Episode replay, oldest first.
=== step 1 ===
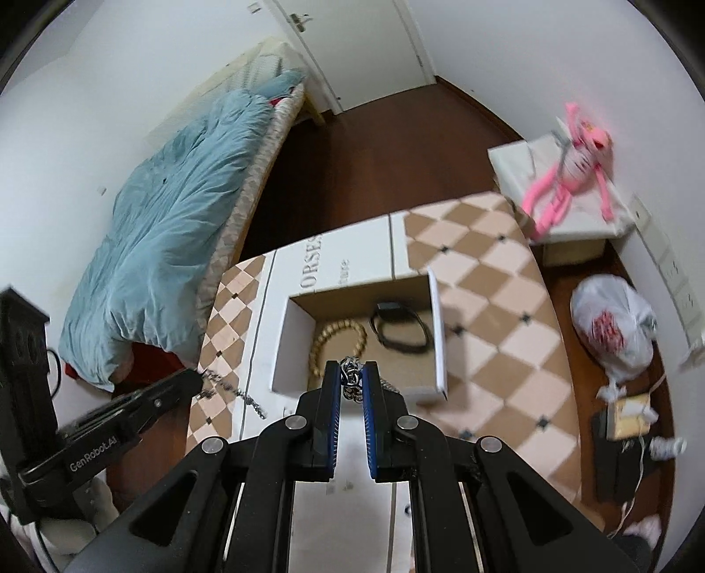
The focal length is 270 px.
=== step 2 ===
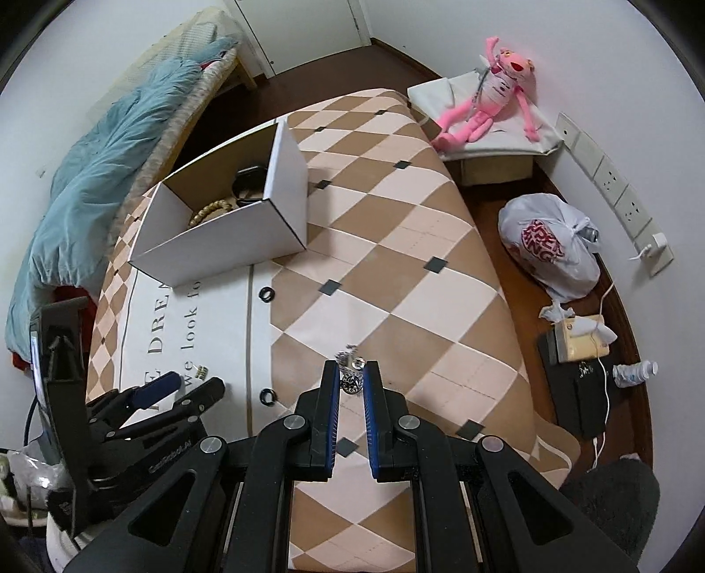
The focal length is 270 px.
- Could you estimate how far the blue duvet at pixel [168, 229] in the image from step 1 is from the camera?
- 51.8 cm
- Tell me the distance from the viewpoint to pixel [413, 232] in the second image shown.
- 21.0 cm
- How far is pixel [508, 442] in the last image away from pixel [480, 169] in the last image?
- 67.0 cm
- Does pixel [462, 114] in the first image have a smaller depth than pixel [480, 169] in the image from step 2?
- No
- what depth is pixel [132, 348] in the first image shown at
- 52.7 cm
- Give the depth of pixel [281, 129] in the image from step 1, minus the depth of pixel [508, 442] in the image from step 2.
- 96.0 cm
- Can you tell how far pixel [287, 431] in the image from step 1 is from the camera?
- 7.3 cm
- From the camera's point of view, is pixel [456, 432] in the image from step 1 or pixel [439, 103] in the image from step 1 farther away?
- Pixel [439, 103] in the image from step 1
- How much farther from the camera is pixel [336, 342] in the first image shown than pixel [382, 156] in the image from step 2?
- 9.2 cm
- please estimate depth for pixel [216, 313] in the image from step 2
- 23.4 cm
